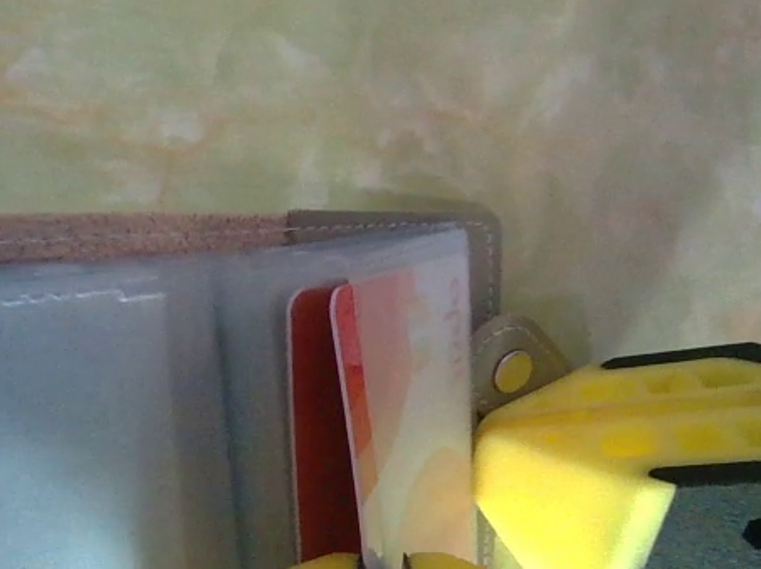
(1) Give the sideways direction in the photo in which the holder at (12, 440) must be moved to align with the gripper. Answer in JSON.
Solution: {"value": "right"}
(2) From the camera's view, to reach the pale card at (415, 388), which way must the holder at (12, 440) travel horizontally? Answer in JSON.
Solution: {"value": "right"}
(3) Which way in the image should the gripper move, vertically, to close in on the pale card at (415, 388)? Reply with up or down. Answer in JSON.
Solution: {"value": "up"}
(4) What's the vertical direction in the image for the gripper to retreat from the holder at (12, 440)? Answer in JSON.
Solution: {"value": "down"}
